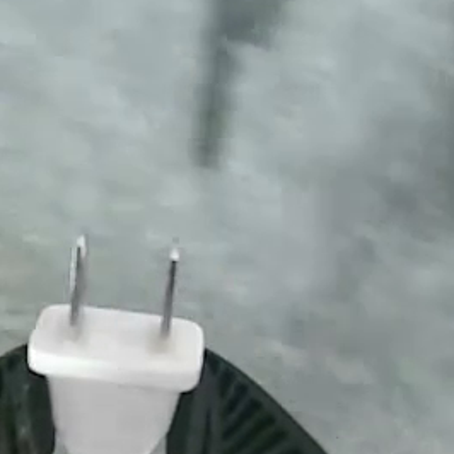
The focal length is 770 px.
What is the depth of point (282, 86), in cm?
20.3
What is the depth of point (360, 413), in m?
0.25
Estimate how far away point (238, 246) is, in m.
0.22
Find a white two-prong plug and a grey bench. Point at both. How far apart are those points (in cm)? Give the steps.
White two-prong plug: pixel (113, 410), depth ≈ 11.7 cm
Grey bench: pixel (417, 267), depth ≈ 22.5 cm
Difference across the image ≈ 8.5 cm
Depth difference = 22.5 - 11.7 = 10.8 cm
Distance = √(difference across the image² + depth difference²) = √(8.5² + 10.8²) = 13.7 cm
